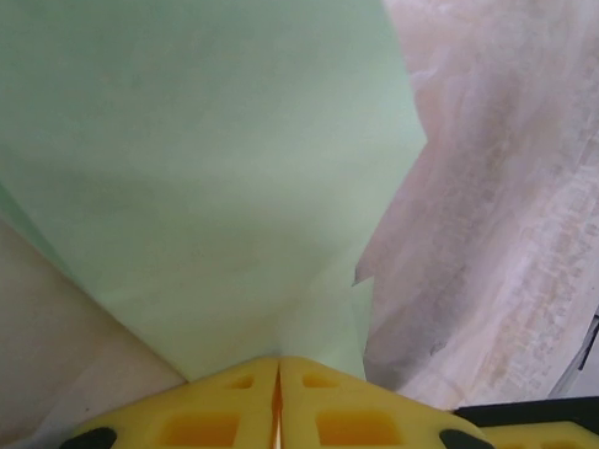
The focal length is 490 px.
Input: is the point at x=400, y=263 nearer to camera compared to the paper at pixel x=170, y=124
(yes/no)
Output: no
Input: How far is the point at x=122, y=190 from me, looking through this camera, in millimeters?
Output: 56
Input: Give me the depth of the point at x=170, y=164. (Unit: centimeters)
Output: 6.0
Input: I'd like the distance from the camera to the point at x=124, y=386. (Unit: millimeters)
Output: 70
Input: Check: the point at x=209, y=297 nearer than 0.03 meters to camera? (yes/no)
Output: no
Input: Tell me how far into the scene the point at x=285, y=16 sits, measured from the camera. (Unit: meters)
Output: 0.065
